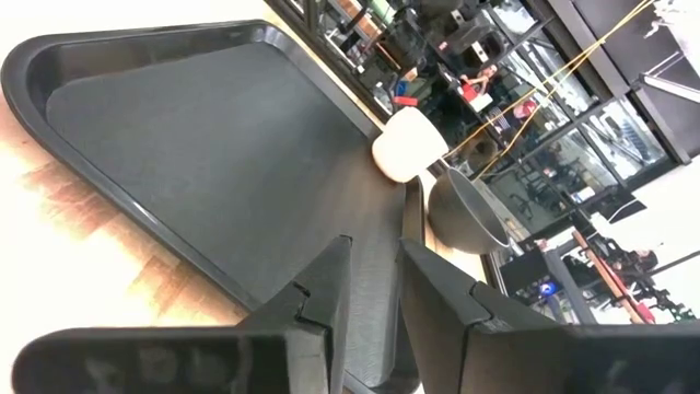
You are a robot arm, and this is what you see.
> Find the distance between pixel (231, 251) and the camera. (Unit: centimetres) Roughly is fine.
25 centimetres, roughly.
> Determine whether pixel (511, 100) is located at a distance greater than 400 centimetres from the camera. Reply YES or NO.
NO
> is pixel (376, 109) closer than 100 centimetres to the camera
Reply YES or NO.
YES
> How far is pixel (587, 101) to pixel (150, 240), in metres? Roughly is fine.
Best guess: 3.42 metres.
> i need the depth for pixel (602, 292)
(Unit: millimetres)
It's roughly 2782 millimetres from the lens.
